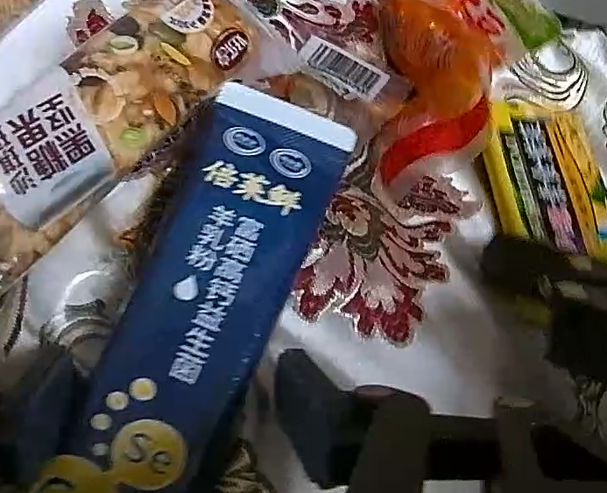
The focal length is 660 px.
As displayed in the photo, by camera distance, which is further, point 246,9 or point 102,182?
point 246,9

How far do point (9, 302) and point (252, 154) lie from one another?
0.075 m

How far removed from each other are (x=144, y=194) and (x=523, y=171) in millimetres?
144

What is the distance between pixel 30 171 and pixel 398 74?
0.502 ft

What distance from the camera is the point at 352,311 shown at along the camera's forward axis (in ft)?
0.632

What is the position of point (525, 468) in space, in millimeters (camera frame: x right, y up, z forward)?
(30, -29, 78)

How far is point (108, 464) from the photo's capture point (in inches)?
4.96

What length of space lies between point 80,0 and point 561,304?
183 mm

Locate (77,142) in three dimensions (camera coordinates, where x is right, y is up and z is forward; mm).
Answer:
(-57, 27, 158)

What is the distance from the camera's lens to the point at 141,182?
0.186 meters

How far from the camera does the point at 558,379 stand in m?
0.198

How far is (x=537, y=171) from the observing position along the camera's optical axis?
0.788ft

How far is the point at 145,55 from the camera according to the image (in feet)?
0.589

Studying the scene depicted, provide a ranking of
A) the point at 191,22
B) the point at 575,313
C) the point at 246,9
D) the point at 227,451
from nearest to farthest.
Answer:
the point at 227,451 → the point at 575,313 → the point at 191,22 → the point at 246,9

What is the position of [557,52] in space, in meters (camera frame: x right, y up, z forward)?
(0.129, 0.091, 0.294)

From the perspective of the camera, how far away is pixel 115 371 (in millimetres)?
134

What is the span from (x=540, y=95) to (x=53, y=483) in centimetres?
25.9

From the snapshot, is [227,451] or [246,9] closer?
[227,451]

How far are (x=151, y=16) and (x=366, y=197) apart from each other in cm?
9.3

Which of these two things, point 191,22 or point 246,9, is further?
point 246,9

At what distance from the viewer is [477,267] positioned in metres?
0.219

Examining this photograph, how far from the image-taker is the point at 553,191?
23.6 cm

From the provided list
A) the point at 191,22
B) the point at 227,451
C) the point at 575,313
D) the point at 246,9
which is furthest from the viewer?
the point at 246,9
